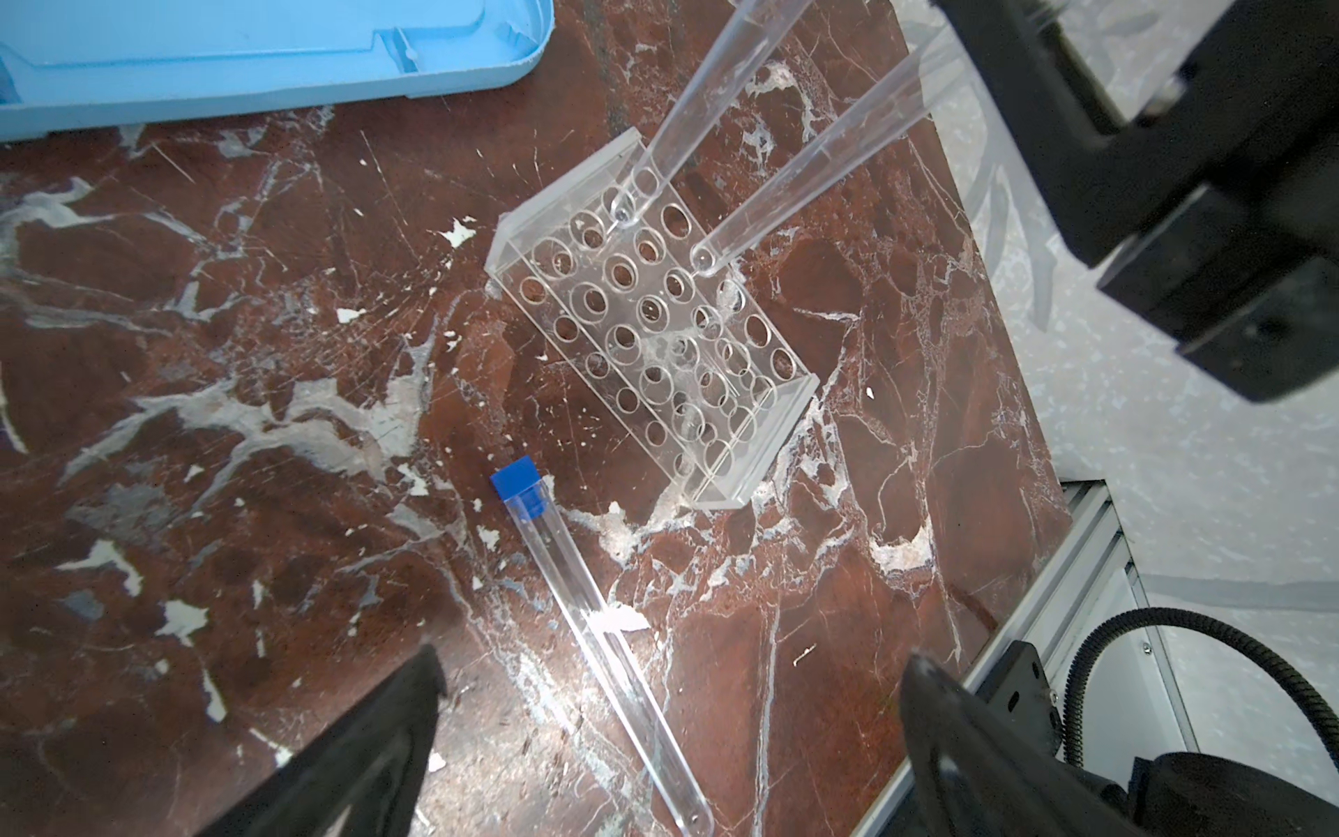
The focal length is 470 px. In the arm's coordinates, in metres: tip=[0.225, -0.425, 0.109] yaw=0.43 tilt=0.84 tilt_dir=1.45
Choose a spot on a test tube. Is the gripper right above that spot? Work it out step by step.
Test tube: pixel (518, 483)
Spot straight below the gripper: (530, 616)
Error right in the picture: about -0.010 m
Error up in the picture: about 0.044 m
Picture right, in the arm's axes = (cos(yaw), sin(yaw)) = (cos(0.43), sin(0.43)) = (0.909, 0.417)
Picture up, in the arm's axes = (-sin(yaw), cos(yaw)) = (-0.417, 0.909)
Move = error right * picture right + error up * picture up = -0.010 * (0.909, 0.417) + 0.044 * (-0.417, 0.909) = (-0.027, 0.036) m
New position = tip + move = (0.225, -0.425) + (-0.027, 0.036) = (0.198, -0.389) m
Distance to move = sqrt((-0.027)^2 + 0.036^2) = 0.045 m
Lined up (within 0.02 m)? 0.045 >= 0.02, so no
